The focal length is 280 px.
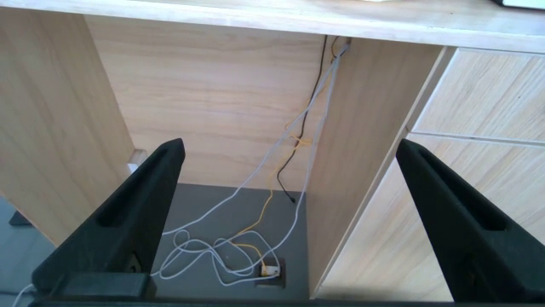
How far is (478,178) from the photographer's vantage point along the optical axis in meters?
0.459

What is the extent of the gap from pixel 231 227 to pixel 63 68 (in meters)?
0.785

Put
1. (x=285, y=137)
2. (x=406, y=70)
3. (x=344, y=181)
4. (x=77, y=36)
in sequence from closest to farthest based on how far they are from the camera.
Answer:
1. (x=406, y=70)
2. (x=344, y=181)
3. (x=77, y=36)
4. (x=285, y=137)

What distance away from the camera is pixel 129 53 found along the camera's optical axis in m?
0.893

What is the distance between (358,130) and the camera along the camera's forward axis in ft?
2.066

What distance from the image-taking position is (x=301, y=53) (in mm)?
857

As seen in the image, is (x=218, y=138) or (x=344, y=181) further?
(x=218, y=138)

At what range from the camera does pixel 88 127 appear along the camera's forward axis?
0.879m

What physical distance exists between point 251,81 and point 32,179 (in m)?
0.639

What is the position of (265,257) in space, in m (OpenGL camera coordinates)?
(-0.032, -0.388, -1.128)

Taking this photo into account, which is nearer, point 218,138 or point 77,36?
point 77,36

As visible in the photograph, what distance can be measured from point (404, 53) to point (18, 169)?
2.705ft

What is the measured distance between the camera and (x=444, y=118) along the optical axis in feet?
1.239

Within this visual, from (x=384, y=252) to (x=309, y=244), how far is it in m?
0.482

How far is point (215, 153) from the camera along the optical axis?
1193 millimetres

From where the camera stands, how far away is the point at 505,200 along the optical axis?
19.55 inches

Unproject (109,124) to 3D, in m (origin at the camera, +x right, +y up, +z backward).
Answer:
(-0.561, 0.118, -0.984)

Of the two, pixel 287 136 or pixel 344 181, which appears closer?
pixel 344 181

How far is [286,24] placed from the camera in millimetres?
294

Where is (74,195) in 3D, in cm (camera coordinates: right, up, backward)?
(-57.9, -10.7, -83.7)

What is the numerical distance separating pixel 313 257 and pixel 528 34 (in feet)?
2.874

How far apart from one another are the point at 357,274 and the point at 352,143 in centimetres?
37.6

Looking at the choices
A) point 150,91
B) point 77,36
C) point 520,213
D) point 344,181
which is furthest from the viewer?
point 150,91
